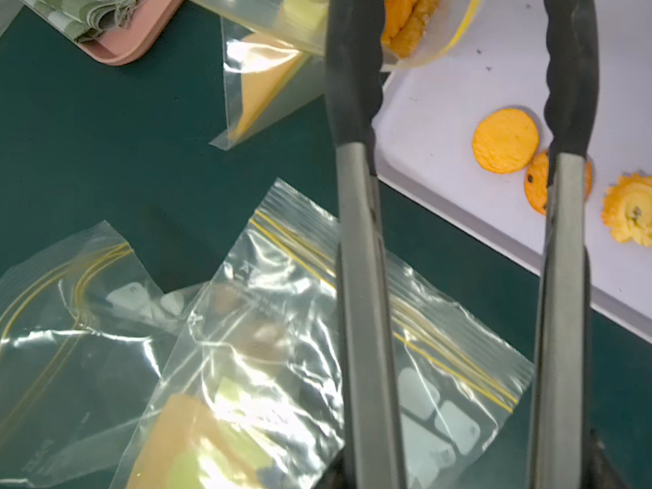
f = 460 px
Query: What's the depth to the surface at column 410, row 220? A rough figure will do.
Result: Roughly 31 cm.
Query: How far is the surface at column 204, row 147 from where the picture was taken? A rough figure will do.
Result: Roughly 40 cm.
Query: I'm checking: the surface at column 645, row 20 further than 50 cm from the camera? Yes or no?
Result: No.
Query: How far away from the viewer does the surface at column 153, row 404 sit? A rough figure will do.
Result: Roughly 32 cm.
Query: From the surface at column 11, row 37, how far is the surface at column 645, row 20? A rough figure will do.
Result: Roughly 57 cm.
Query: Determine the distance from the surface at column 281, row 457 to the surface at column 410, row 220. A rough figure will do.
Result: Roughly 15 cm.
Query: Check if the surface at column 11, row 37 is closer to camera than the surface at column 281, row 457. Yes or no?
Result: No.
Query: Where along the depth axis is the surface at column 616, row 289, counting from the camera? A rough figure will do.
Result: Roughly 23 cm.
